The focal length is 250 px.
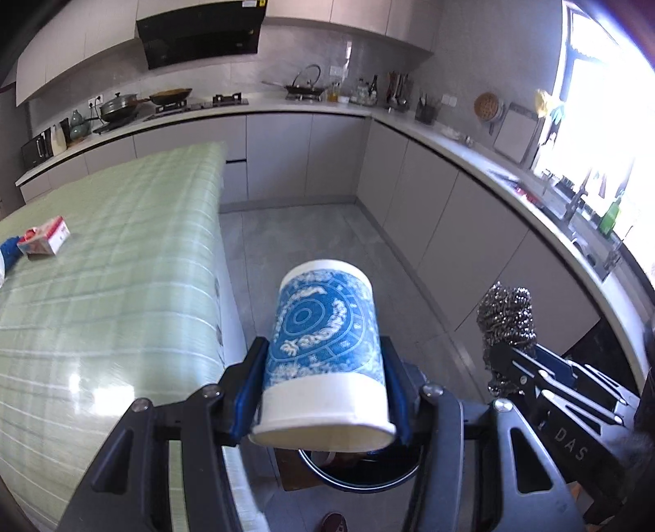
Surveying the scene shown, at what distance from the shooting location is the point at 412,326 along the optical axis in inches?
48.32

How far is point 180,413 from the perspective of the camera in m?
0.068

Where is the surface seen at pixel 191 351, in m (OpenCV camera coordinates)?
(-0.096, 0.053, 0.166)

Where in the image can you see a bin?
[364, 471]

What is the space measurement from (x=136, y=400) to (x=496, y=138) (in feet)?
5.690

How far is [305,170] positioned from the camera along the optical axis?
1.632m

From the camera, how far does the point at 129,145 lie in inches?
40.58

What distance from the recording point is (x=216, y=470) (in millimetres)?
44

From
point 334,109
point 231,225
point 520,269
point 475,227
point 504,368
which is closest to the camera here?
point 504,368

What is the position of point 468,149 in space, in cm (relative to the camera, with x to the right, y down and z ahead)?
(82.0, -72.0, 107.3)

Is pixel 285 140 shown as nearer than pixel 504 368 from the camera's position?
No

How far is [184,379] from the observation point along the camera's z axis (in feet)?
0.495

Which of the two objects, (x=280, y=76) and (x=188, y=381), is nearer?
(x=188, y=381)

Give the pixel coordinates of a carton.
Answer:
(45, 242)

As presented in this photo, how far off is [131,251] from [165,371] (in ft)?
0.526

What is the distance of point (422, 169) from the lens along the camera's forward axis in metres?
1.134

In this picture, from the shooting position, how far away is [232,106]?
45.52 inches

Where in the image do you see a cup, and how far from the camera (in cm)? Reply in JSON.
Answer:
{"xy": [326, 348], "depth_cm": 8.7}

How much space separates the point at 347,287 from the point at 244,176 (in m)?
1.686

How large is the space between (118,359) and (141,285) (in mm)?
78

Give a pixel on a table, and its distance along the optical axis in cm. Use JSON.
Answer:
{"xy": [102, 287], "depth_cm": 18.8}
